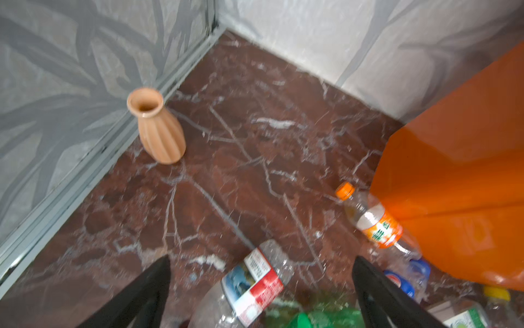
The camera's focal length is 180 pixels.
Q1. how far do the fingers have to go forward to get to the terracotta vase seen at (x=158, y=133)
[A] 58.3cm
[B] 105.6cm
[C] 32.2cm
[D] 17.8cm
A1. D

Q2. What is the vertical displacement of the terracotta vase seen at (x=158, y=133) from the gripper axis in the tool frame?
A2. 1.1cm up

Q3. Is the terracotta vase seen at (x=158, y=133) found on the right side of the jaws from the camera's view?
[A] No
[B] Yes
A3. A

